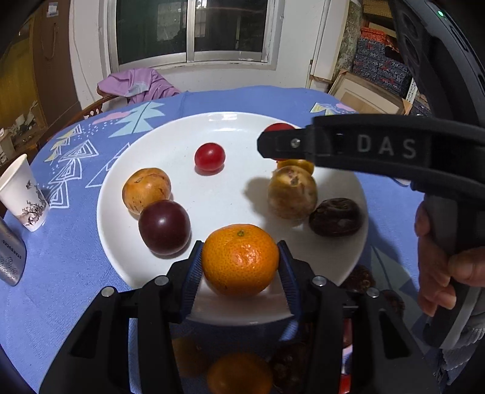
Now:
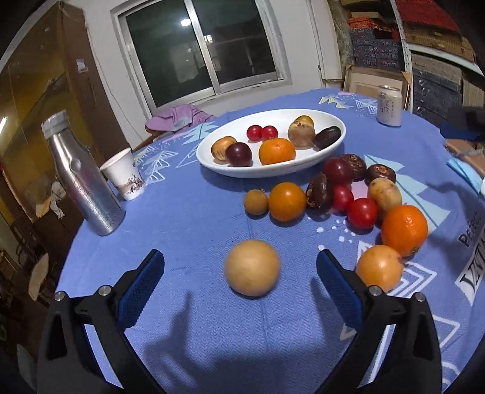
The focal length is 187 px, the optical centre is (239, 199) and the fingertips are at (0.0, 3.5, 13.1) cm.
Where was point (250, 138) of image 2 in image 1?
[199, 166]
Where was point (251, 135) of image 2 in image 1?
[203, 162]
